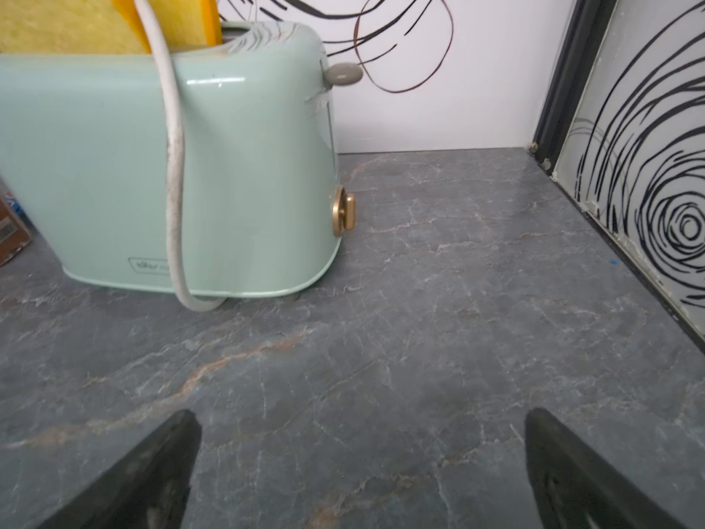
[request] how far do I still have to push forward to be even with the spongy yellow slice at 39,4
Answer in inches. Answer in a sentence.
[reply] The remaining forward travel before the fingers are even with the spongy yellow slice at 39,4 is 5.5 inches.
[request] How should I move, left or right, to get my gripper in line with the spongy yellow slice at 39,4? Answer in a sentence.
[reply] To center on the spongy yellow slice at 39,4, the arm must translate left.
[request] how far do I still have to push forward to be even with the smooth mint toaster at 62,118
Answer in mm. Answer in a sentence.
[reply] The forward offset of the smooth mint toaster at 62,118 from the gripper's fingertips along the approach axis is 123 millimetres.
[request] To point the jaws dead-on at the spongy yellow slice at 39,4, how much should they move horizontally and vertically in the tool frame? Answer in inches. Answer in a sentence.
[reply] In the gripper's own frame, pointing the fingers straight at the spongy yellow slice at 39,4 calls for a shift of 6.7 inches to the left and 4.3 inches up.
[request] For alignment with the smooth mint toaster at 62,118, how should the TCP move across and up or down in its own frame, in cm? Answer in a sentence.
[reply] In the gripper's frame, pointing the fingers straight at the smooth mint toaster at 62,118 calls for a shift of 16.5 centimetres to the left and 5.8 centimetres up.
